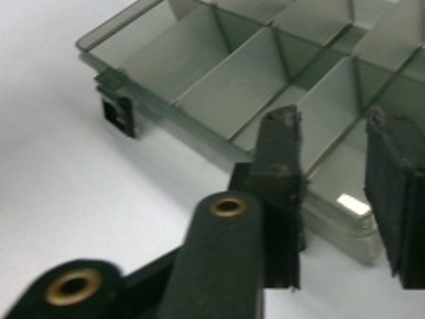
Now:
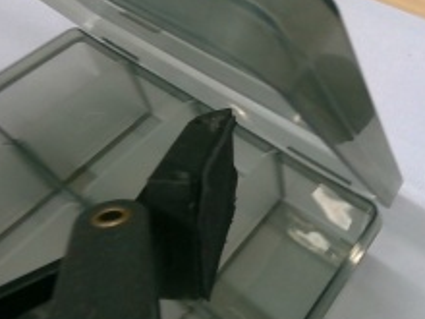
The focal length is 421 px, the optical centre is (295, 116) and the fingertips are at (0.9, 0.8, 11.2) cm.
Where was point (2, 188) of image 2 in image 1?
[200, 44]
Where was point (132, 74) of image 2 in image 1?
out of view
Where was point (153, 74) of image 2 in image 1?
out of view
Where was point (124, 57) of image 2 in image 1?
out of view
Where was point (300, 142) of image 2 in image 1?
out of view
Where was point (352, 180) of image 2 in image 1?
out of view
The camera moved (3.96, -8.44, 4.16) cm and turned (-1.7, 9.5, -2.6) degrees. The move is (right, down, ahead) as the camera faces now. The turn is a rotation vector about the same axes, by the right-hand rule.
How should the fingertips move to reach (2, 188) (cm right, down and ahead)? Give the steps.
Match in image 1: (200, 44)
Lens distortion: small
Without the rotation = (200, 44) rotated by (1.7, -9.5, 2.6) degrees = (126, 21)
Shift in y = 21 - 188 = -167 px
Pixels from centre = 21 - 116 = -95 px
Depth = (focal length · move down - pixels from centre · move ahead) / shift = (421 · (-8.44) - (-95) · 4.16) / (-167) = (-3553.24 - (-395.2)) / (-167) = -3158.04 / (-167) = 18.9 cm
Right of the camera ≈ -13.3 cm
Down from the camera ≈ 3.3 cm
From the fingertips = (right, down, depth) - fingertips = (-13.3, 3.3, 18.9) - (0.9, 0.8, 11.2) = (-14.2, 2.5, 7.7) cm
Would the fingertips close on that exact spot? no
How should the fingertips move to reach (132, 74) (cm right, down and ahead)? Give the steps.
Match in image 1: out of view, so can't triangulate
Estimated depth ≈ 21.9 cm
Right of the camera = (x - centre x) · depth / focal length = (132 - 295) · 21.9 / 421 = -8.5 cm
Down from the camera = (y - centre y) · depth / focal length = (74 - 116) · 21.9 / 421 = -2.2 cm
From the fingertips = (right, down, depth) - fingertips = (-8.5, -2.2, 21.9) - (0.9, 0.8, 11.2) = (-9.4, -3.0, 10.7) cm
Would the fingertips close on that exact spot? no
